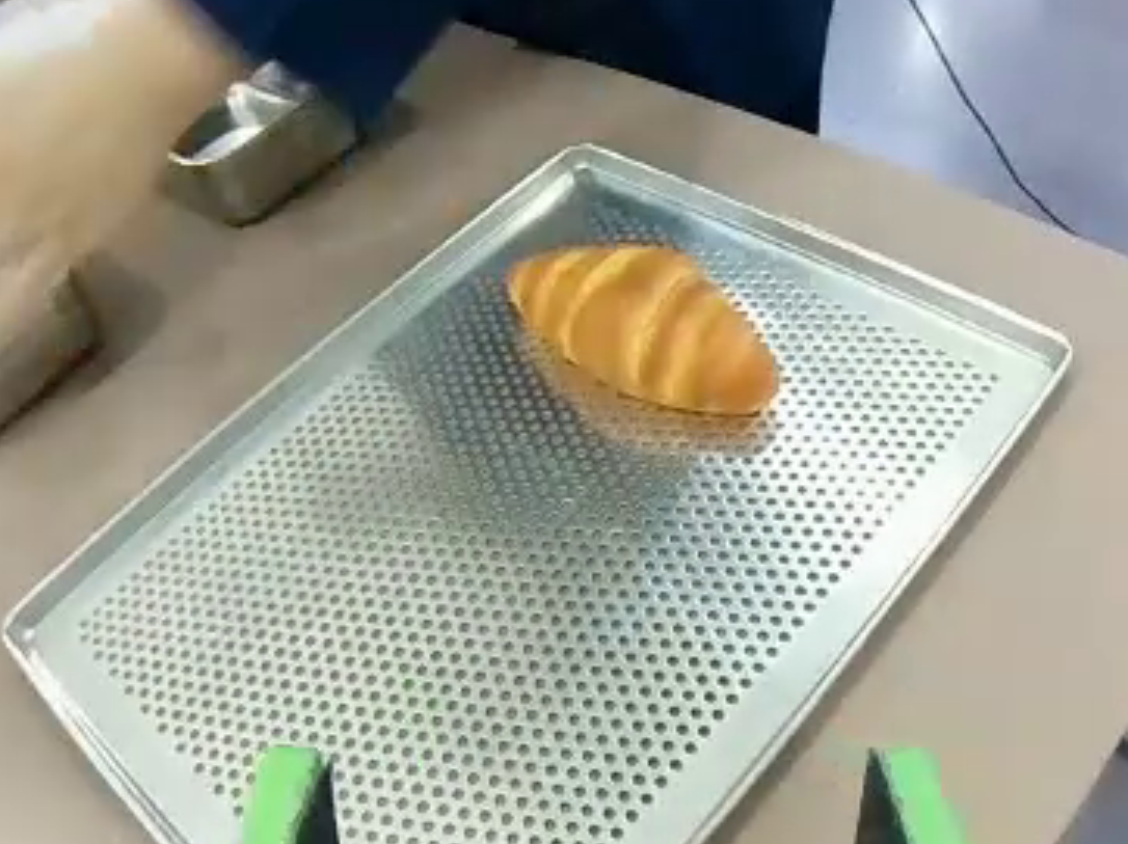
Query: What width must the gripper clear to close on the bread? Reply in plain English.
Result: That'd be about 6.7 centimetres.
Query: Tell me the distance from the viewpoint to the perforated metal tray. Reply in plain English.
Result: Around 44.6 centimetres.
